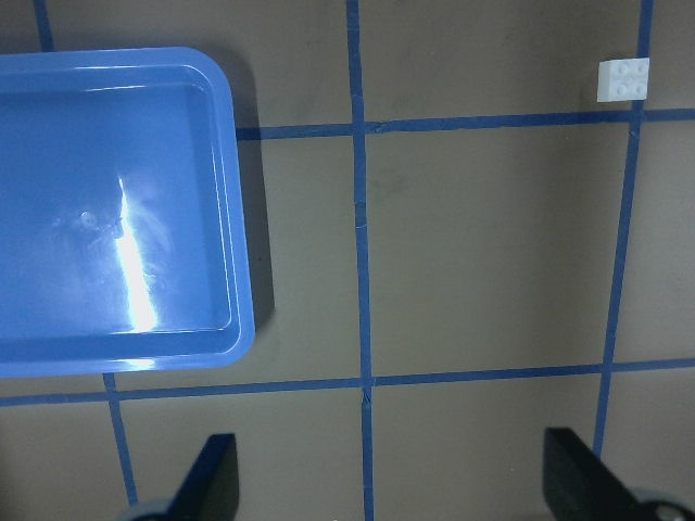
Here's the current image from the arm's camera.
Prompt: How far does the spot at x=229, y=104 lie from the point of view of this shot?
Response: 38.9 centimeters

Prompt: How far does the spot at x=669, y=46 lie from the point of view of this shot?
Response: 41.7 centimeters

Prompt: How far does the spot at x=569, y=102 lie from the point of view of this shot?
Response: 42.7 centimeters

